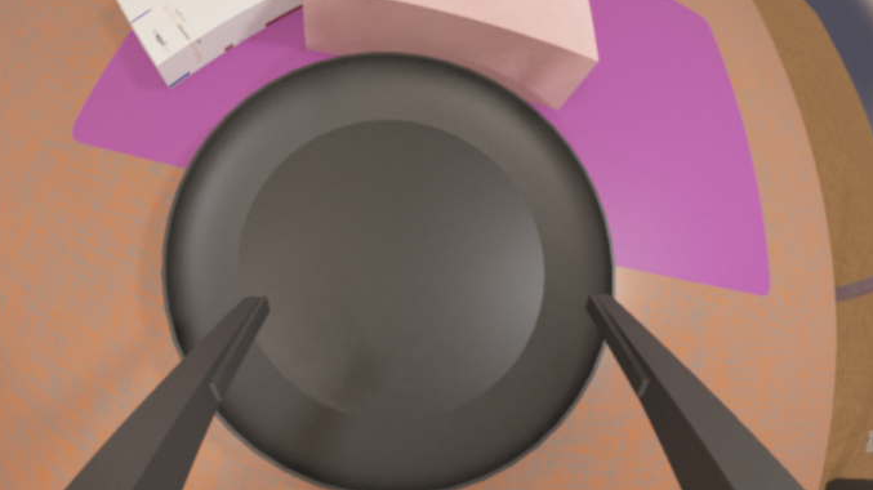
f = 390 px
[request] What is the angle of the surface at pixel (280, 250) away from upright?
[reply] 90°.
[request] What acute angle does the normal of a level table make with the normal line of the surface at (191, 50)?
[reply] 89°.
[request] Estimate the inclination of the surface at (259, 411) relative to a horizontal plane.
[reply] 33°.
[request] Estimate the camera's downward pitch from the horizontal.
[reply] 71°.
